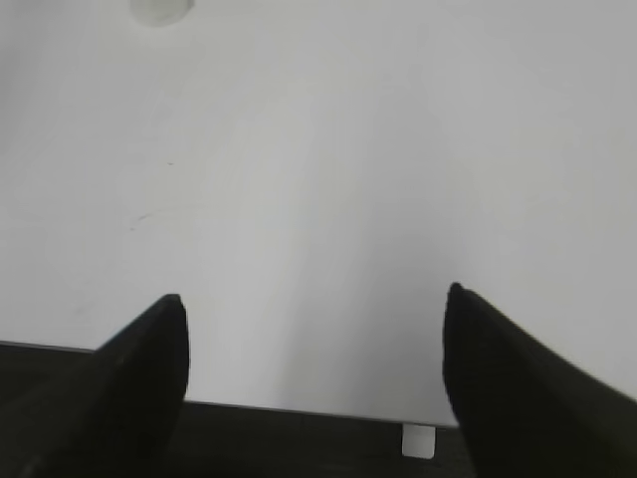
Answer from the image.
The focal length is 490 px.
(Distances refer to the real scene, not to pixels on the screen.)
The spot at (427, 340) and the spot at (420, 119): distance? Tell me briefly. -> roughly 18.7 centimetres
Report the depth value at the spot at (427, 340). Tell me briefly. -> Somewhere near 33.2 centimetres.
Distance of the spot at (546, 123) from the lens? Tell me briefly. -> Roughly 41.5 centimetres from the viewpoint.
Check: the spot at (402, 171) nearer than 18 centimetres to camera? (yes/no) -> No.
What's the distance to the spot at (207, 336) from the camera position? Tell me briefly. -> 33.1 centimetres, roughly.
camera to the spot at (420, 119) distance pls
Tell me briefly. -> Maybe 41.5 centimetres.
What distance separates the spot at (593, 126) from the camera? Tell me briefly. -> Maybe 41.5 centimetres.
